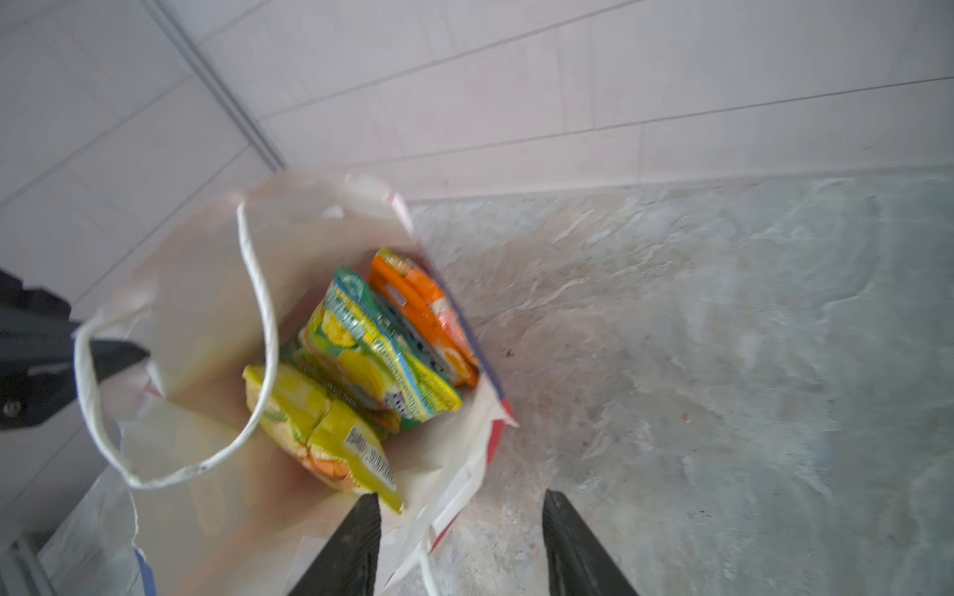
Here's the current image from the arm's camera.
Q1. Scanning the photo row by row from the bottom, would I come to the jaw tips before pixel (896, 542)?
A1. No.

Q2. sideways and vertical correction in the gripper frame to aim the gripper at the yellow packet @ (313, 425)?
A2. Left by 10.3cm, down by 8.4cm.

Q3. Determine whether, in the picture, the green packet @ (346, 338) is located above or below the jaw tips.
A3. Above.

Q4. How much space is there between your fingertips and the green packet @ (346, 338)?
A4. Around 18.9cm.

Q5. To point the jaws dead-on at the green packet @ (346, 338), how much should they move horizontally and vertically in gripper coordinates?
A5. Left by 8.5cm, down by 4.0cm.

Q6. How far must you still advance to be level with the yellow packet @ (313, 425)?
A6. Around 12.4cm.

